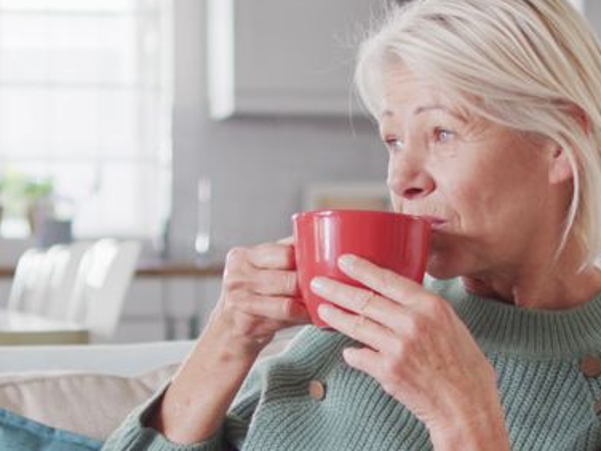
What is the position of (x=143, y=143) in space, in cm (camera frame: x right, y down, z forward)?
(-64, -33, 660)

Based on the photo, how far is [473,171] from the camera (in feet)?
4.43

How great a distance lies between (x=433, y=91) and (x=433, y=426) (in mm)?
306

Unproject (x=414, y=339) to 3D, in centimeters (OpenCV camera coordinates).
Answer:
(8, 8, 115)

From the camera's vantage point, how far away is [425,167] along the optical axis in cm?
135

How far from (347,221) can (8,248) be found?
206 inches

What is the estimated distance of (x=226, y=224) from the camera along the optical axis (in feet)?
21.1

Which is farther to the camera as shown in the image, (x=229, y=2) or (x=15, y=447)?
(x=229, y=2)

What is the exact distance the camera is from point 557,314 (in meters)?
1.40

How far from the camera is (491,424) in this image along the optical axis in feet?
3.88

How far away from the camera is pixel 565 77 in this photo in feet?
4.48

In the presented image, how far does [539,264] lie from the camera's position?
55.7 inches

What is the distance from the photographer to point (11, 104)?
6438 millimetres

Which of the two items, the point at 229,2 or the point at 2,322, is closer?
the point at 2,322

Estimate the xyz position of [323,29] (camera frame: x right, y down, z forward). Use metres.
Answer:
(0.09, -0.74, 6.17)

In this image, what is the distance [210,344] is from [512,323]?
268 mm

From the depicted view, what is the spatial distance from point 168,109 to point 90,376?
15.4ft

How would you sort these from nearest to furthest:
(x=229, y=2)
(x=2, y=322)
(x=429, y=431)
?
(x=429, y=431) < (x=2, y=322) < (x=229, y=2)

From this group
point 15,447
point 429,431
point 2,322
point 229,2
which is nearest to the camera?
point 429,431

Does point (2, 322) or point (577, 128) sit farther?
point (2, 322)

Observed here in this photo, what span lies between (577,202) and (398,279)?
12.2 inches

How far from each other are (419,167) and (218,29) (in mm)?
4989

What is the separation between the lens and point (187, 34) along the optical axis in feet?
21.2
